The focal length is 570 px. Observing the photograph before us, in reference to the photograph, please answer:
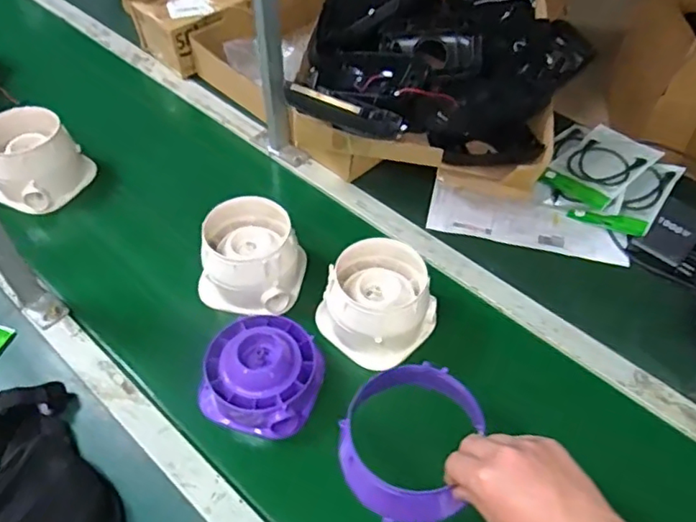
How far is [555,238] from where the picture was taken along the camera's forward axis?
846 mm

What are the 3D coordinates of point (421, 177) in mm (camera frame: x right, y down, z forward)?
(116, -132, 900)

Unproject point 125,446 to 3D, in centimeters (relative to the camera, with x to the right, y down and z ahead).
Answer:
(-24.8, 20.6, 64.1)

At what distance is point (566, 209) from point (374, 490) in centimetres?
57.6

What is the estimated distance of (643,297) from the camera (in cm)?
77.4

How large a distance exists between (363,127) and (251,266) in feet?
0.79

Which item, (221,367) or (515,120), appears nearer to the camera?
(221,367)

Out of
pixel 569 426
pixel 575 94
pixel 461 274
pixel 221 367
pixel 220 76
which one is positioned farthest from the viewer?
pixel 575 94

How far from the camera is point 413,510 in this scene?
0.46 metres

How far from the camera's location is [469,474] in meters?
0.39

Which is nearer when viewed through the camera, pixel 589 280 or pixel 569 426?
pixel 589 280

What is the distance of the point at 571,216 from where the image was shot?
86.6 centimetres

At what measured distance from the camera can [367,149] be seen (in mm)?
828

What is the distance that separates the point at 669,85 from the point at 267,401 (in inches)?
66.80

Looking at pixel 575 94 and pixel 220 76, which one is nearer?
pixel 220 76

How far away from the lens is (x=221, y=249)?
0.77m

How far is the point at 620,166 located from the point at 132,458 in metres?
0.80

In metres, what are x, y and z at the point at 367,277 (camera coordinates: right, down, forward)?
(0.024, 0.021, 0.730)

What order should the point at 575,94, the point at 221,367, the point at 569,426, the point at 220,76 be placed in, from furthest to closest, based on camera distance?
the point at 575,94 → the point at 569,426 → the point at 220,76 → the point at 221,367

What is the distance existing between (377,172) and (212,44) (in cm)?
40.9

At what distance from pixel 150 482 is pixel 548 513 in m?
0.44

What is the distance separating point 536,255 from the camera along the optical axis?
83.5 cm

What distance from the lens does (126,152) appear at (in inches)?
39.00
